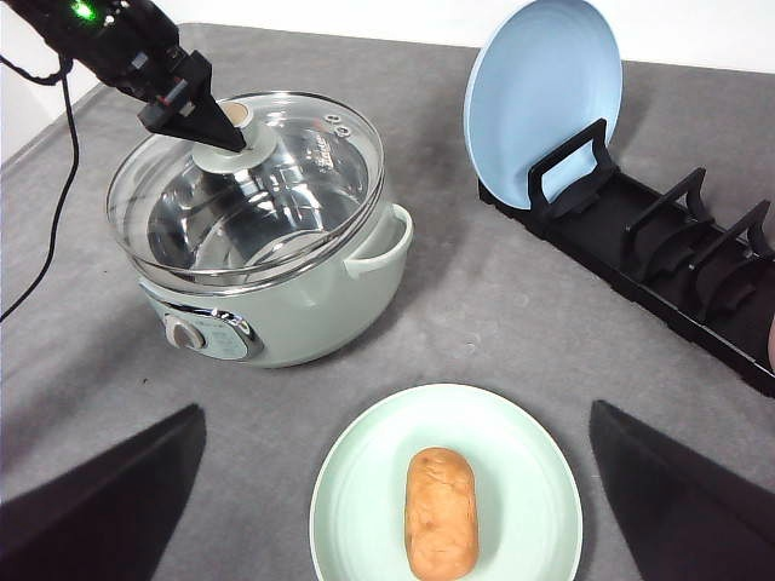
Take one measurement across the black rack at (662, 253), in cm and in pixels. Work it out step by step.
Real span ≈ 12.8 cm
Edge pixels: (623, 294), (703, 178)
Span in pixels = √((703 − 623)² + (294 − 178)²) = 141 px
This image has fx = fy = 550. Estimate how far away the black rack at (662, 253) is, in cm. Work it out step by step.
Depth = focal length × real span ÷ span in pixels = 550 × 12.8 ÷ 141 = 49.9 cm
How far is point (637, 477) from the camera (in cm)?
9.5
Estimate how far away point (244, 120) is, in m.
0.48
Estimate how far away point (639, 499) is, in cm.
9.3
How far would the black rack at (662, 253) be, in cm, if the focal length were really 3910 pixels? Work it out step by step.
Depth = focal length × real span ÷ span in pixels = 3910 × 12.8 ÷ 141 = 355.0 cm
